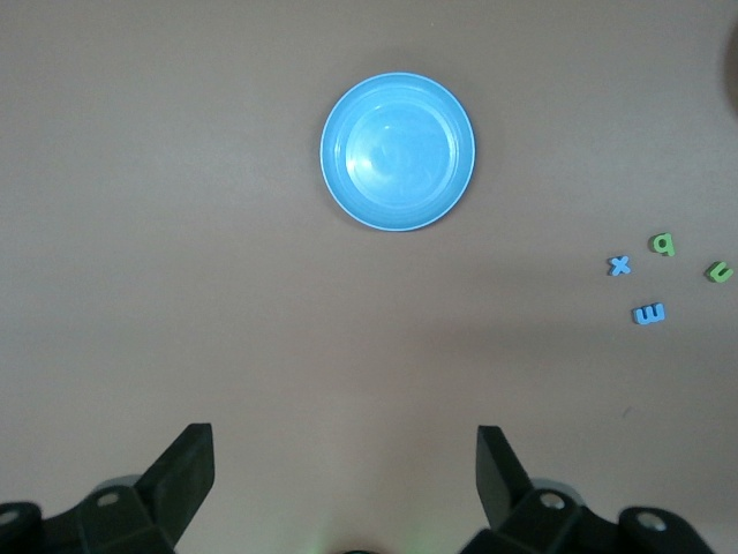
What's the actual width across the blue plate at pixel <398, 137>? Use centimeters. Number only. 20
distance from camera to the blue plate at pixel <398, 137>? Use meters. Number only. 0.59
